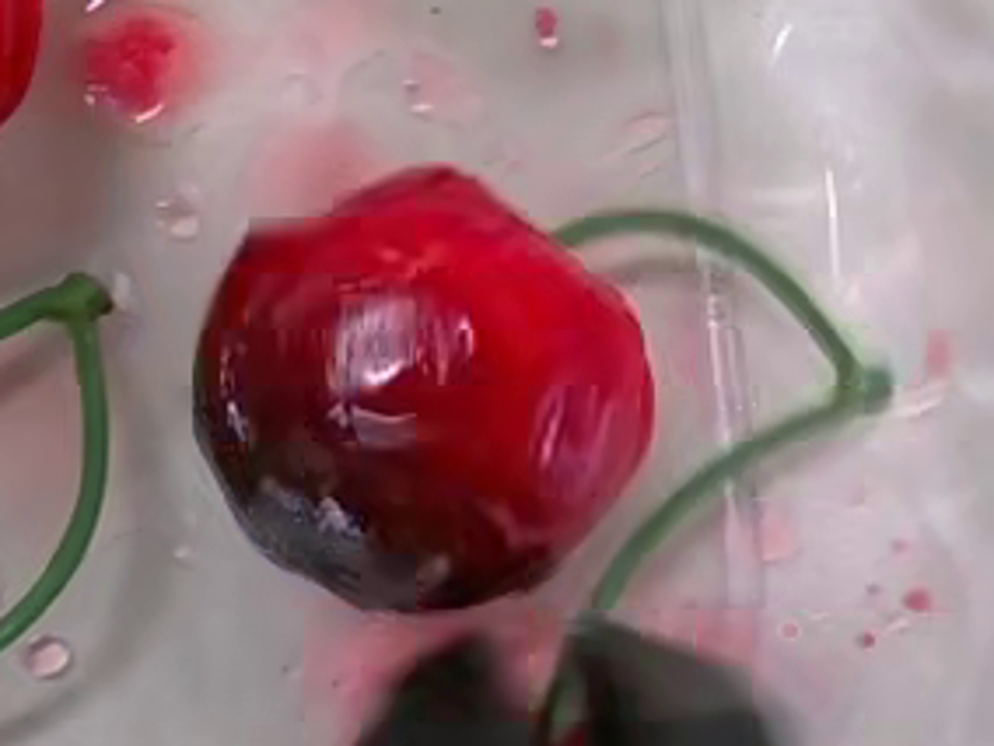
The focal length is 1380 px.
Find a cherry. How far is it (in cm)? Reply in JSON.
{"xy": [425, 390], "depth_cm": 8.7}
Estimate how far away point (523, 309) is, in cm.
8.9
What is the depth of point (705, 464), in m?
0.115
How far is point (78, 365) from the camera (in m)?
0.109
